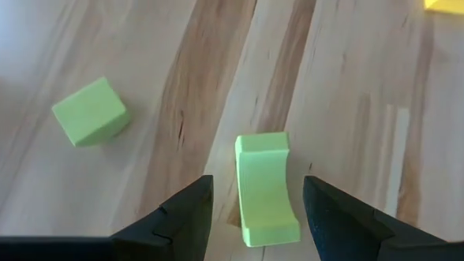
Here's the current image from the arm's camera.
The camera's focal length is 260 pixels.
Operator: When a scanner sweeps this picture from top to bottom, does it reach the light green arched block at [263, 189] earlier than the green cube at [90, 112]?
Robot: No.
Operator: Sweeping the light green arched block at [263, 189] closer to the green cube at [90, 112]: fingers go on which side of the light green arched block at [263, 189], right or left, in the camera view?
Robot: Right.
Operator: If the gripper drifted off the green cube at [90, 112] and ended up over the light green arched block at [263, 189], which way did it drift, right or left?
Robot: Right.
